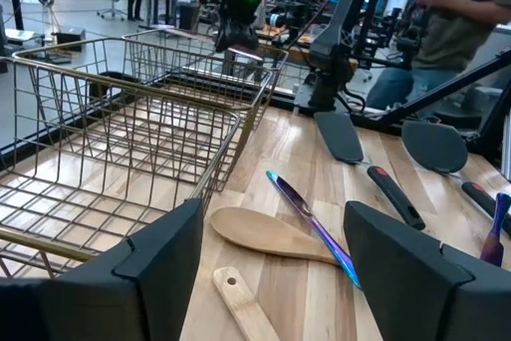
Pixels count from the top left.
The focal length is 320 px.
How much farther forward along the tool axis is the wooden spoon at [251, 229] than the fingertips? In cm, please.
Still 21.6 cm.
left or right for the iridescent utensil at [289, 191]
Going by the photo, right.
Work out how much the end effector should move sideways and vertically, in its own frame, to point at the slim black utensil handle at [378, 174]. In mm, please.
The gripper should go 183 mm to the right and 121 mm down.
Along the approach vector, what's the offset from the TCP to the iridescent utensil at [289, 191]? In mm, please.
That'd be 301 mm.
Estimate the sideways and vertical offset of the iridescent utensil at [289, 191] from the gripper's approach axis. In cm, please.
To line the gripper up with the iridescent utensil at [289, 191] in its own frame, it should move 4.4 cm to the right and 12.6 cm down.
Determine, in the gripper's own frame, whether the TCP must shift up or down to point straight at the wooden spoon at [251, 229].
For pointing at the wooden spoon at [251, 229], the required vertical shift in gripper coordinates is down.
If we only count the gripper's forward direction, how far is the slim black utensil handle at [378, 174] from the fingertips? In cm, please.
Around 35.1 cm to go.
